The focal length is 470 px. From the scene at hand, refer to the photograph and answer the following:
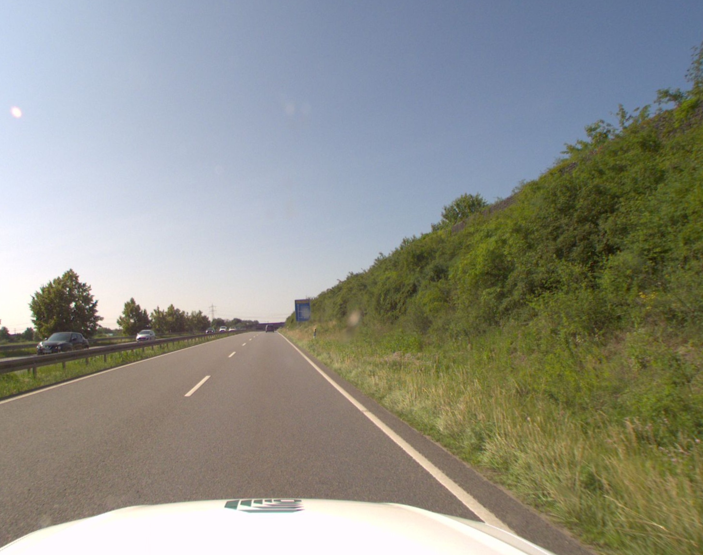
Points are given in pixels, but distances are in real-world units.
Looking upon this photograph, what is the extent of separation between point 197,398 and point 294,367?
23.3 feet

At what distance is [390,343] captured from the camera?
20.5 meters

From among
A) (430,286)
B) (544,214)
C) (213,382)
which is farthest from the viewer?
(430,286)

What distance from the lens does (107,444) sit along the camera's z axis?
5.33 metres

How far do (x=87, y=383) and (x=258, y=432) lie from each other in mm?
7625

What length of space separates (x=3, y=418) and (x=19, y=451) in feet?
8.86

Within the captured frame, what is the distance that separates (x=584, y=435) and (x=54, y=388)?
1109 cm

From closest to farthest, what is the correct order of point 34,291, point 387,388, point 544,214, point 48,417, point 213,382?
point 48,417 → point 387,388 → point 213,382 → point 544,214 → point 34,291

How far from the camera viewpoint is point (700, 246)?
28.1 ft

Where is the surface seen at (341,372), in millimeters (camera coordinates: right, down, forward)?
(-415, 2771, 13857)

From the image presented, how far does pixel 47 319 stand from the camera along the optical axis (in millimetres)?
42058

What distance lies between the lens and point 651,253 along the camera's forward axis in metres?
10.6

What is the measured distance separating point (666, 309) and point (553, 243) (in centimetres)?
380

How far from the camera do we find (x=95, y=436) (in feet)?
18.8

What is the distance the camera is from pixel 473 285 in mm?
16068

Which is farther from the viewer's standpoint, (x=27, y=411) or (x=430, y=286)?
(x=430, y=286)

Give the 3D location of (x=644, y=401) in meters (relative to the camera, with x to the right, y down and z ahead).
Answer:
(3.74, 1.66, 7.01)

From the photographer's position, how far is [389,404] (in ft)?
27.8

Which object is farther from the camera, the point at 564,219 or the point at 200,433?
the point at 564,219

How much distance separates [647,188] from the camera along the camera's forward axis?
1173 cm

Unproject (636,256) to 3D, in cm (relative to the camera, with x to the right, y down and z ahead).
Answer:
(531, -32, 1053)

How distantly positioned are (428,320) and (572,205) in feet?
28.0

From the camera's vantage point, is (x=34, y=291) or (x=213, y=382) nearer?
(x=213, y=382)
